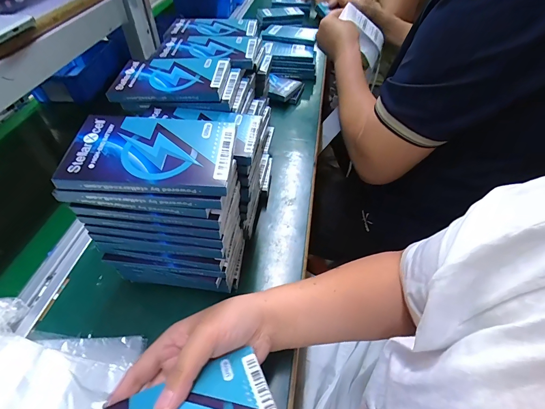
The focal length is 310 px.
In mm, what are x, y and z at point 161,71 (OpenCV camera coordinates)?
(-134, -162, 375)

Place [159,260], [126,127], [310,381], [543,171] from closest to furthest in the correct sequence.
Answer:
[126,127]
[159,260]
[310,381]
[543,171]

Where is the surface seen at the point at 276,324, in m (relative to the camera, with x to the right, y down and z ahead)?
(0.004, 0.110, 0.282)

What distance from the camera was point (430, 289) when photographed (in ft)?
0.71

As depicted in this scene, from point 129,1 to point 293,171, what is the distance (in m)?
0.36

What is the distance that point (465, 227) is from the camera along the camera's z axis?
9.75 inches

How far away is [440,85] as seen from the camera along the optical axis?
373 mm

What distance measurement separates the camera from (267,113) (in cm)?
51.4

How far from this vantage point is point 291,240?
428mm

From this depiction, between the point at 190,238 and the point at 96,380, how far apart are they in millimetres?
165

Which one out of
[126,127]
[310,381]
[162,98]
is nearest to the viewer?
[126,127]

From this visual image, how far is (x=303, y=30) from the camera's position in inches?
29.75

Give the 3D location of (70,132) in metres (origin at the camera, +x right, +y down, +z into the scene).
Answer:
(-0.465, -0.166, 0.708)

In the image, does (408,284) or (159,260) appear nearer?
(408,284)

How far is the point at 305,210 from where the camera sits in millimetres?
461

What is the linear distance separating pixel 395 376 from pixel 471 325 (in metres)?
0.07

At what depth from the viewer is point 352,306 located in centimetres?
30.3

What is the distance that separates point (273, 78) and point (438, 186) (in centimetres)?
41.2

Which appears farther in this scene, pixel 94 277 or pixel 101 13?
pixel 101 13

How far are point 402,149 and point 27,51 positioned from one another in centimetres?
48.4

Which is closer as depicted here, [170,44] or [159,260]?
[159,260]

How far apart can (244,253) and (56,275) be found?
0.796 ft

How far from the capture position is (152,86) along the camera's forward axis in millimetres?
358
